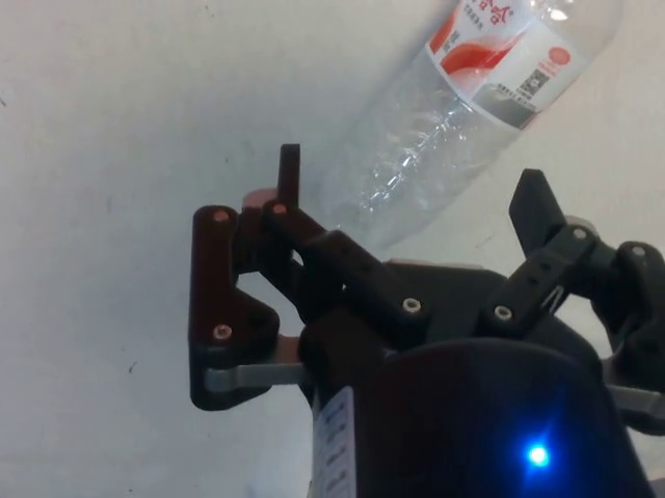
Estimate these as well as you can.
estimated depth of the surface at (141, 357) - 51.1 cm
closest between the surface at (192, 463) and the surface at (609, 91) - The surface at (609, 91)
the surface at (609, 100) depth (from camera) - 39.2 cm
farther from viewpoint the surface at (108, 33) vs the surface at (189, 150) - The surface at (189, 150)
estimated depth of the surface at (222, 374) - 14.2 cm
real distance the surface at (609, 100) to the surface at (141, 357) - 38.8 cm
